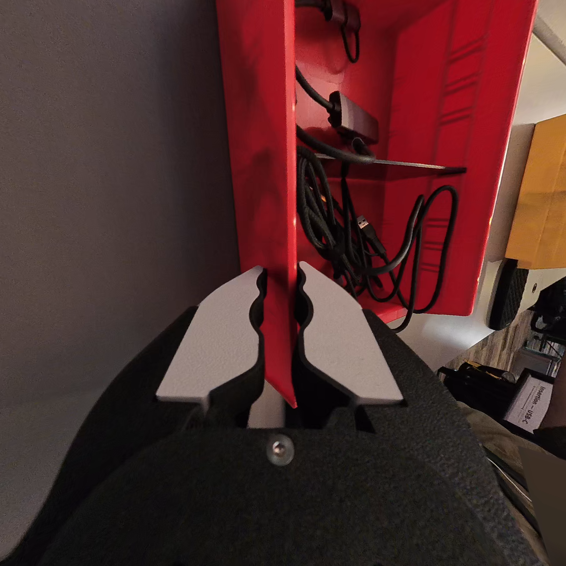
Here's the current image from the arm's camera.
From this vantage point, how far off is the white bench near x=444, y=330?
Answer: Approximately 45.9 cm.
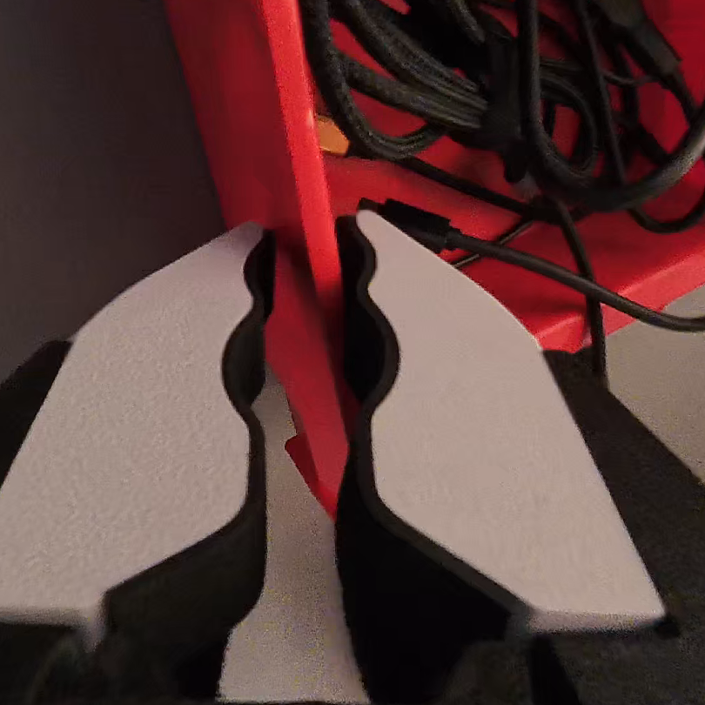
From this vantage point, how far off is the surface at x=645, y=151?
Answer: Approximately 25.1 cm.
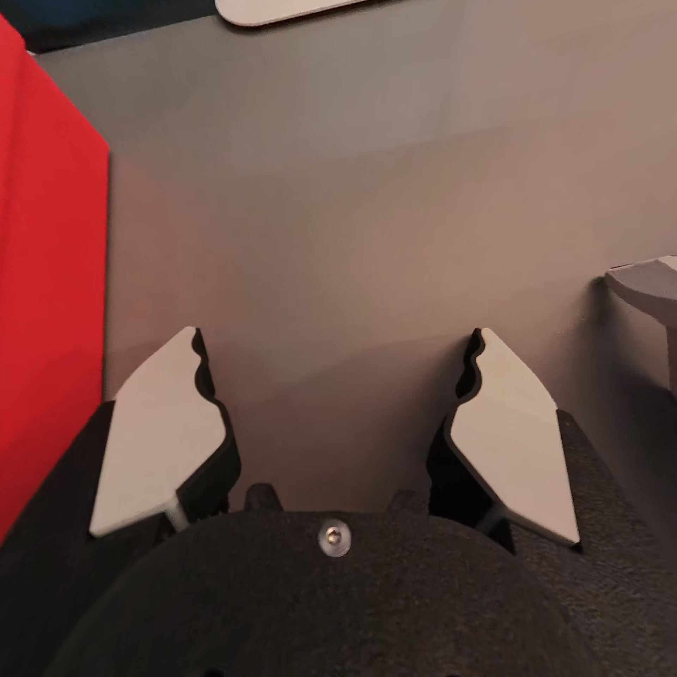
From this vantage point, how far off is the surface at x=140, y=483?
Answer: Approximately 6.0 cm.
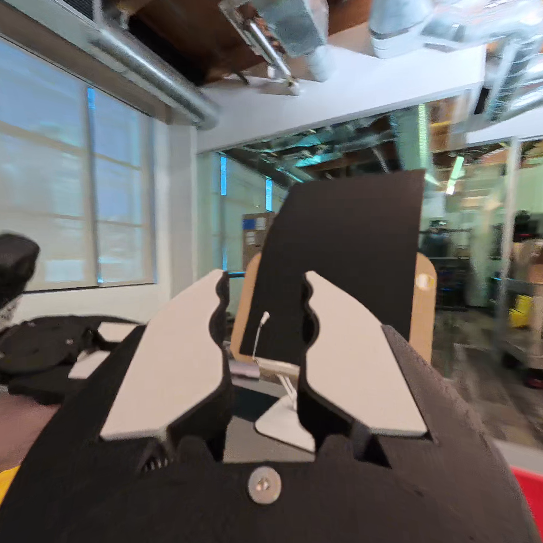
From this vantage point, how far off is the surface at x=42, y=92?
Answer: Approximately 261.0 cm.
